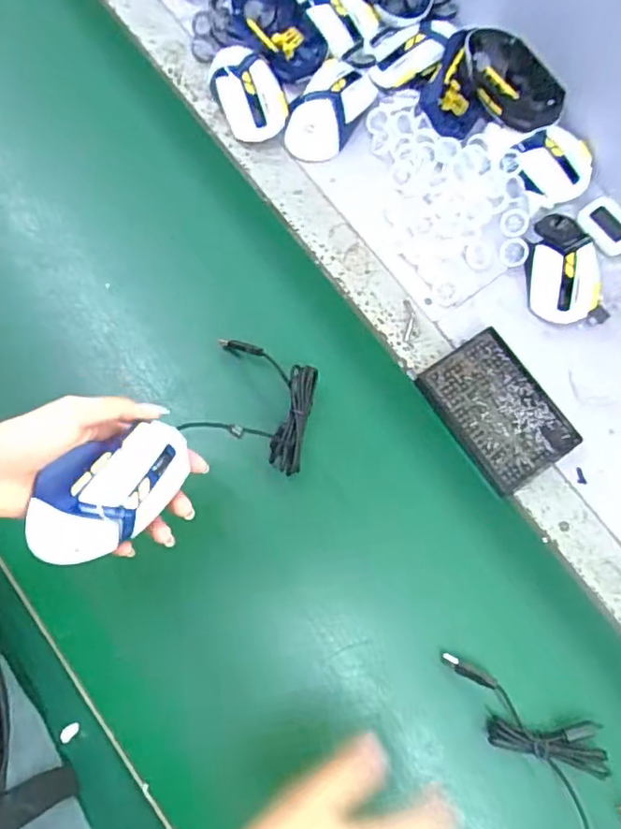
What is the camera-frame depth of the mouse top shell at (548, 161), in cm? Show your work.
Edge pixels: (515, 160), (593, 160)
Actual size parallel to the image plane ≈ 7.9 cm
Size in pixels = 593 - 515 = 78 px
Focal length ≈ 580 px
Depth = focal length · actual size / size in pixels = 580 · 7.9 / 78 = 58.7 cm
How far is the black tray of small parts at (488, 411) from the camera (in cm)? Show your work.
Edge pixels: (451, 352), (543, 470)
Actual size parallel to the image plane ≈ 14.2 cm
Size in pixels = √((543 - 451)² + (470 - 352)²) = 150 px
Depth = focal length · actual size / size in pixels = 580 · 14.2 / 150 = 54.9 cm
